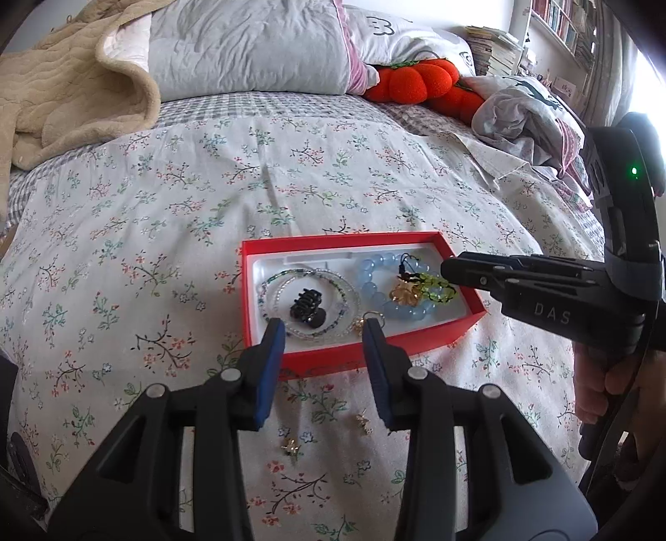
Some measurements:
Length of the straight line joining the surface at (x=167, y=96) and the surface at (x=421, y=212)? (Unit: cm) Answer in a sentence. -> It comes to 67.7 cm.
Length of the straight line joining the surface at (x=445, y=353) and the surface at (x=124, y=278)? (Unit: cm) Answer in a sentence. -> It comes to 32.1 cm.
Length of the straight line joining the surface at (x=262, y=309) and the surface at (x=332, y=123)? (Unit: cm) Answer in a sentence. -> It comes to 38.8 cm.
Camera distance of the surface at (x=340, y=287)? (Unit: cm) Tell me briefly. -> 19.4 cm from the camera.
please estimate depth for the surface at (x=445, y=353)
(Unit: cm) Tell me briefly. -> 20.2 cm.
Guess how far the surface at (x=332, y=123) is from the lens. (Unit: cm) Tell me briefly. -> Roughly 42.4 cm.
